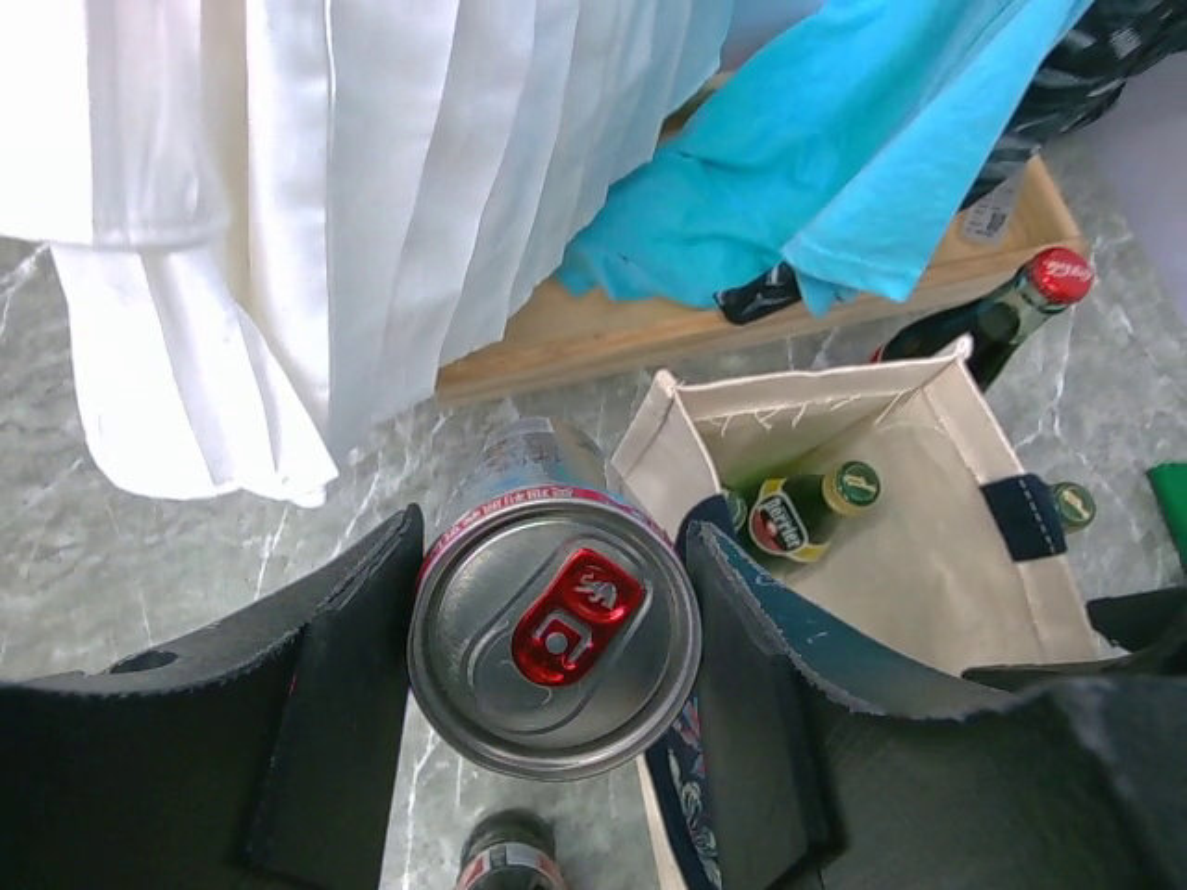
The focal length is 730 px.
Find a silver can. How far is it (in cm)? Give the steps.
Location: (553, 648)
Edges: (477, 760), (626, 500)
Size in the image = √((626 − 477)² + (760 − 500)²) = 300 px
Actual size ≈ 5.2 cm
Distance from the camera = focal length × actual size / size in the image = 730 × 5.2 / 300 = 12.7 cm
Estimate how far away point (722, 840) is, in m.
0.110
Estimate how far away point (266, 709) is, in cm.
7.2
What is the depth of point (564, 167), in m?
0.402
